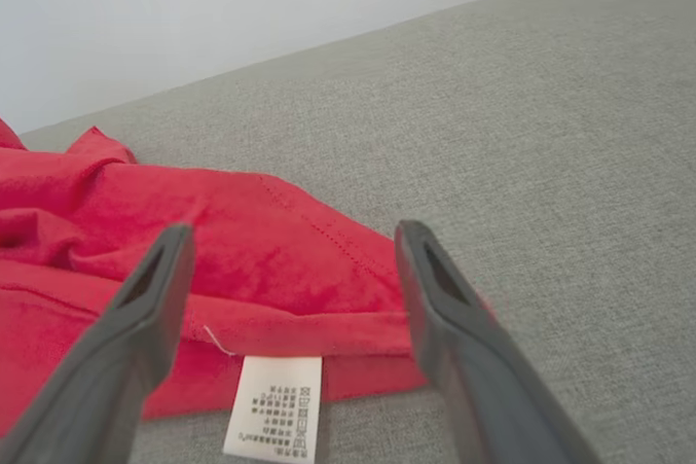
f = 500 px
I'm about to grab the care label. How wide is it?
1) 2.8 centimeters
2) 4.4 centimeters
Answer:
1
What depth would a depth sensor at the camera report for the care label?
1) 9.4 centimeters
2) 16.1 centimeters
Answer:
2
